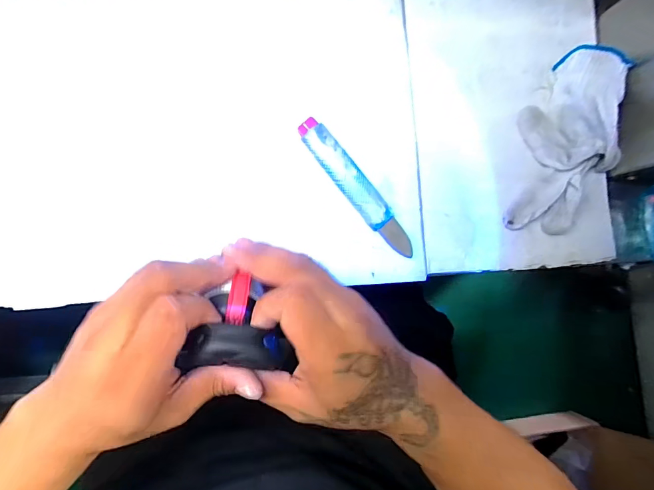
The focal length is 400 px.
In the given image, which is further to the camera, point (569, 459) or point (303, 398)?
point (569, 459)

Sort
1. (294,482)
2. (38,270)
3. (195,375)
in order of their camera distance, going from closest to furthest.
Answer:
(195,375) < (294,482) < (38,270)

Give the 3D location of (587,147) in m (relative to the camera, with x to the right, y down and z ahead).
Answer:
(0.245, -0.092, 0.409)

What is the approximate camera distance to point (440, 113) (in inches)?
16.82

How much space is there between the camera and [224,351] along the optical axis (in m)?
0.241

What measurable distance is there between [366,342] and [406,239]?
18.0 cm

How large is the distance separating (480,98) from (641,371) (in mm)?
1104

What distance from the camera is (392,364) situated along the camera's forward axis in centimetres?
26.2

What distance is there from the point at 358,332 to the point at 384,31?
0.315 meters

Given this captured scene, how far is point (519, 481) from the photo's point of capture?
0.980 ft

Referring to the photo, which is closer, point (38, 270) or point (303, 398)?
point (303, 398)

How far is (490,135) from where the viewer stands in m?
0.428

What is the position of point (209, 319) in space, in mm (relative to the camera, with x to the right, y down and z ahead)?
(-73, 47, 237)

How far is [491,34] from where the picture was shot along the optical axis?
1.423ft

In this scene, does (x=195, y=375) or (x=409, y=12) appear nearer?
(x=195, y=375)

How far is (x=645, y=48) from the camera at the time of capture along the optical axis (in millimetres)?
407

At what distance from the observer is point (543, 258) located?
423 millimetres

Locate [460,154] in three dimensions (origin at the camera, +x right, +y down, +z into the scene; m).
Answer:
(0.133, -0.091, 0.424)

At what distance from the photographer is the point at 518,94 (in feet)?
1.413

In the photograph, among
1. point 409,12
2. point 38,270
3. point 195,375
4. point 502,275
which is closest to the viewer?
point 195,375

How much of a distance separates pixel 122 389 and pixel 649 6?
0.542m

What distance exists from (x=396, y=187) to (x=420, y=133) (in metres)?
0.062

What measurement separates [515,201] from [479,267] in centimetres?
7.6
